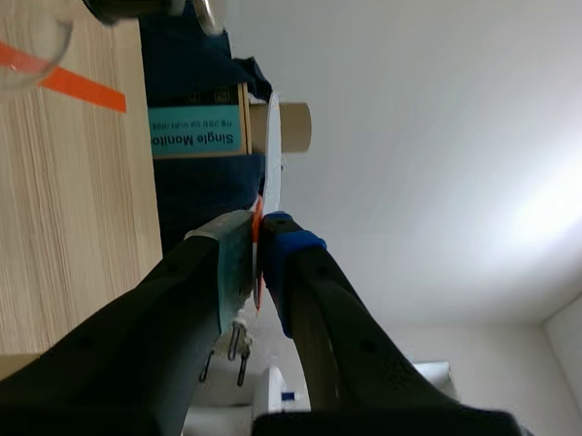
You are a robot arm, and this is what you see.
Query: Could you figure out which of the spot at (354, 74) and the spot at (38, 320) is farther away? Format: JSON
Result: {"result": "spot at (354, 74)"}
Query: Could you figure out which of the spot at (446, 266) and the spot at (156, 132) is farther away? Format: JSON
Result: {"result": "spot at (446, 266)"}
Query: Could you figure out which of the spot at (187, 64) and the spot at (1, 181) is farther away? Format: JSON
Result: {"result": "spot at (187, 64)"}
